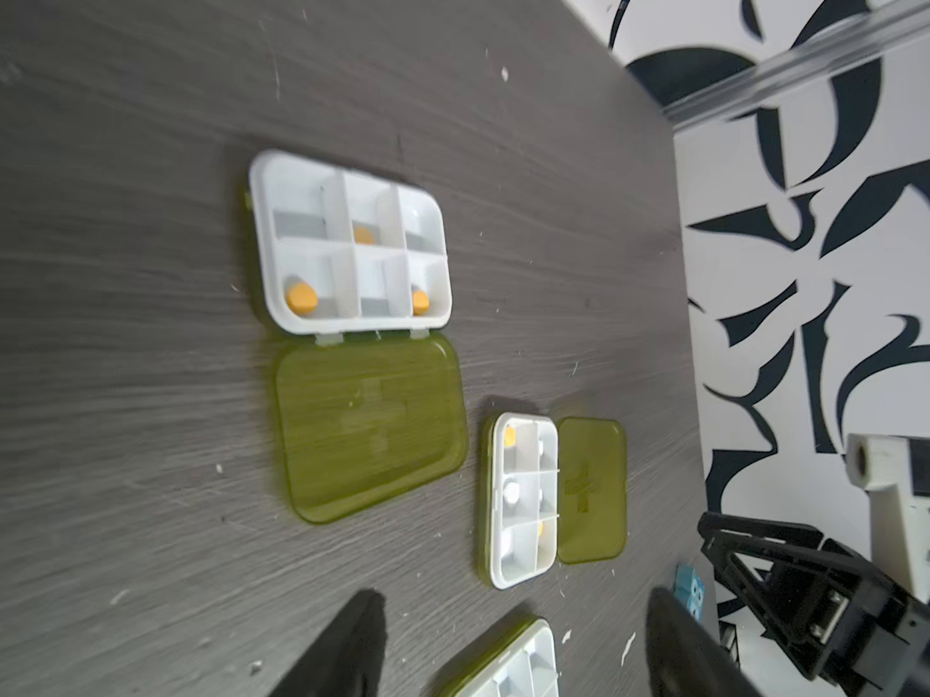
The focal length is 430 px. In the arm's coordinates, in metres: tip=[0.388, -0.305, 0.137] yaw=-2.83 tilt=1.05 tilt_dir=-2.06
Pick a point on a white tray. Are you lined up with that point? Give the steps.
White tray: pixel (310, 197)
Going straight down, the gripper lands at: (265, 549)
Gap right in the picture ≈ -0.002 m
Gap up in the picture ≈ 0.131 m
Picture right, in the arm's axes = (cos(yaw), sin(yaw)) = (cos(-2.83), sin(-2.83)) = (-0.952, -0.307)
Picture up, in the arm's axes = (-sin(yaw), cos(yaw)) = (0.307, -0.952)
Move = gap right · picture right + gap up · picture up = -0.002 · (-0.952, -0.307) + 0.131 · (0.307, -0.952) = (0.042, -0.124) m
New position = tip + move = (0.388, -0.305) + (0.042, -0.124) = (0.430, -0.429) m
Length of the move = √(0.042² + (-0.124)²) = 0.131 m
Lined up (within 0.02 m)? 0.131 ≥ 0.02, so no
